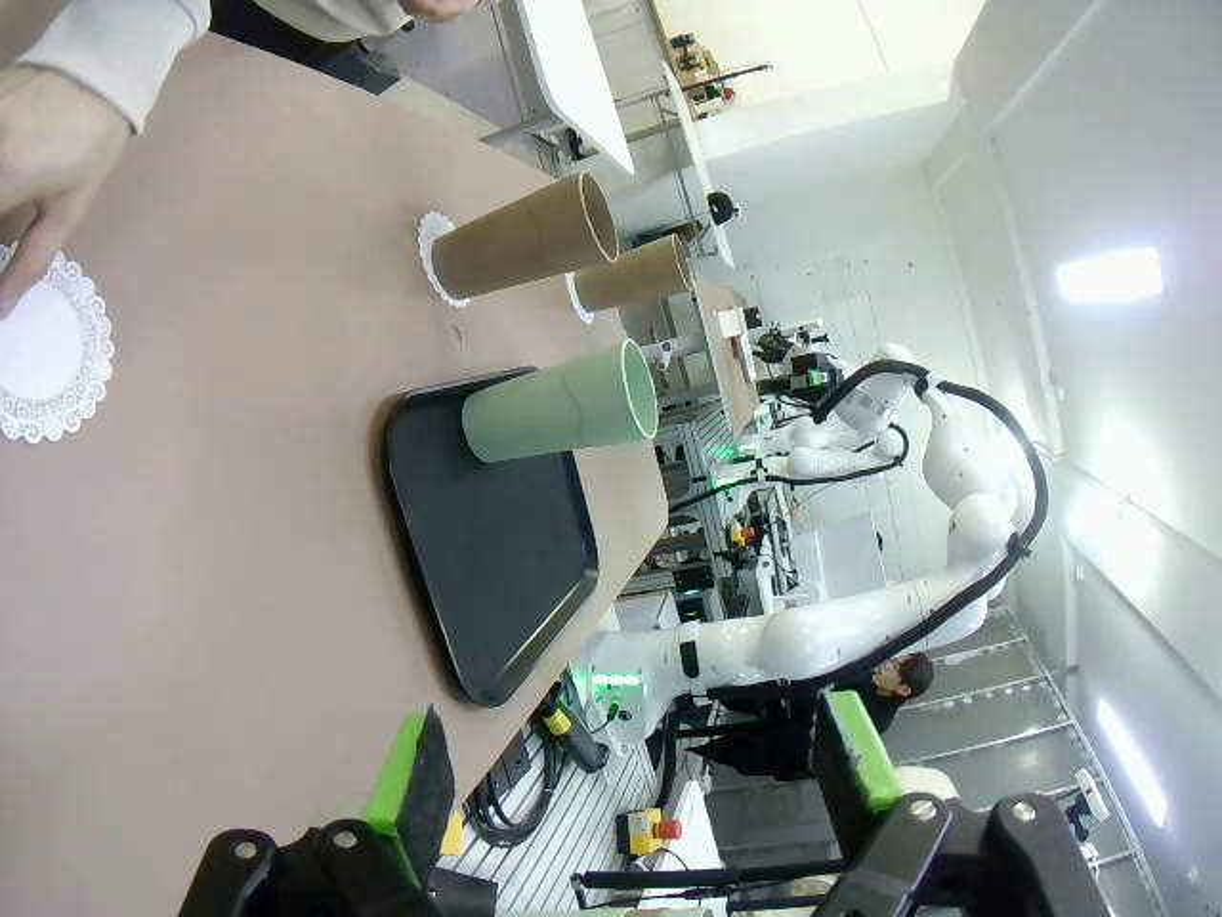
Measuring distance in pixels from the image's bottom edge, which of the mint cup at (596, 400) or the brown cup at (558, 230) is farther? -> the brown cup
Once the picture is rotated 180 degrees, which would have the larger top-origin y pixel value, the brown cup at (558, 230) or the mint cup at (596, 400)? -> the brown cup
